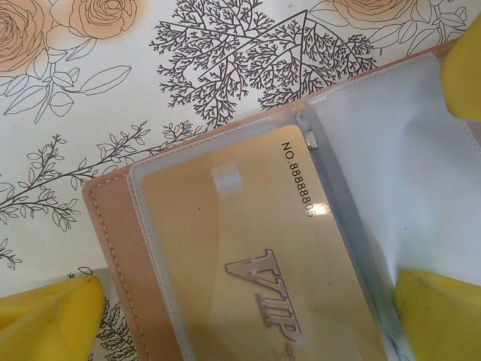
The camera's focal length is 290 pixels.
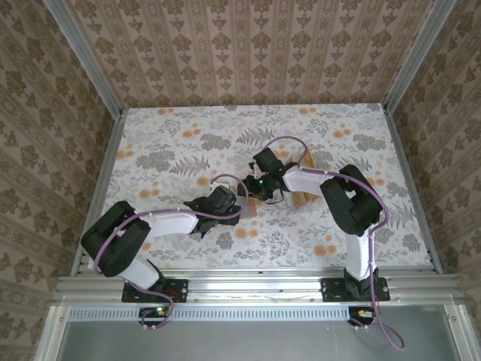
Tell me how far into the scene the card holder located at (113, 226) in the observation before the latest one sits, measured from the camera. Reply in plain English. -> The card holder located at (113, 226) in the observation before the latest one sits about 3.9 in away.
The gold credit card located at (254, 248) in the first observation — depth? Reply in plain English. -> Roughly 3.7 in.
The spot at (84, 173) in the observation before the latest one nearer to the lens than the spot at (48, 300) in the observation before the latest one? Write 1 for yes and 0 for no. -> 0
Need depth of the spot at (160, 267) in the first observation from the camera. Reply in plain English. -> Approximately 3.7 in.
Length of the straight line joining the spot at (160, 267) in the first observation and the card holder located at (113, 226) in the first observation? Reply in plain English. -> Estimated: 0.9 in.
